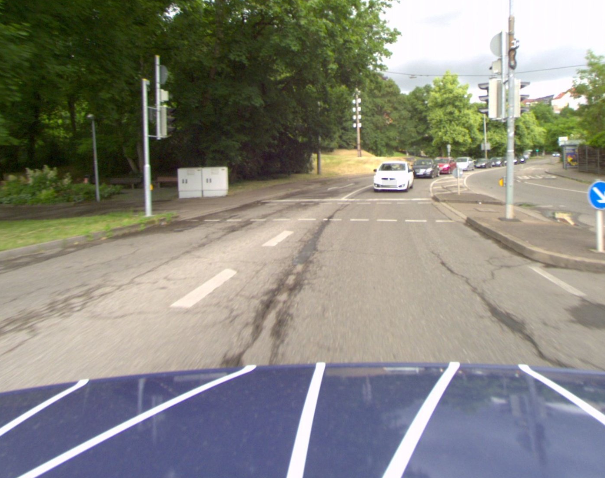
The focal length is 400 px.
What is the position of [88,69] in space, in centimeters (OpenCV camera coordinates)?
(-647, -511, 1154)

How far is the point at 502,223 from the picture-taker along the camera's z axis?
9.69 meters

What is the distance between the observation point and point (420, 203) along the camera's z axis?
14.5 m

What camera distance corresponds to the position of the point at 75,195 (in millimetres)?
18662

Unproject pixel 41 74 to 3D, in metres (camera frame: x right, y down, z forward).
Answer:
(-7.30, -4.60, 10.75)

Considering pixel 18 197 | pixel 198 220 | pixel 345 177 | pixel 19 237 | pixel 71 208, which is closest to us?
pixel 19 237

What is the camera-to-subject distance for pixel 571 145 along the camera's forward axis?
3555 cm

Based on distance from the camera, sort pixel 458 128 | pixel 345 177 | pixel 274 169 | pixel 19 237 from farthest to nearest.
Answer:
pixel 458 128 → pixel 345 177 → pixel 274 169 → pixel 19 237

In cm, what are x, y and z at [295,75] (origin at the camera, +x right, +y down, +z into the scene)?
(-47, -1075, 2478)

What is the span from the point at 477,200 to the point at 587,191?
776 centimetres

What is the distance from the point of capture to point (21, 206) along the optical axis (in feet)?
59.8

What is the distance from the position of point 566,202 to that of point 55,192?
22.1m

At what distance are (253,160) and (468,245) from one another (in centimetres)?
1853

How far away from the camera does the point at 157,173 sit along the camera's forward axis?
34.8 metres

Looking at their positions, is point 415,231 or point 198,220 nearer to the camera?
point 415,231

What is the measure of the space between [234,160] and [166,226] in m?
12.2

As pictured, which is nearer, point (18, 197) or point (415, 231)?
point (415, 231)

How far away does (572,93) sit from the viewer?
1014 inches

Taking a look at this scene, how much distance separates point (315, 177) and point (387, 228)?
2113 centimetres

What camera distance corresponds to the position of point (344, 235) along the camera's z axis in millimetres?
8837

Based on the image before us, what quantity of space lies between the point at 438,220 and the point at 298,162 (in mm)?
19623

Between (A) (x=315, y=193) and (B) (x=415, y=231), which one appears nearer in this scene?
(B) (x=415, y=231)

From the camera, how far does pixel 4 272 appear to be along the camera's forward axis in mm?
7331
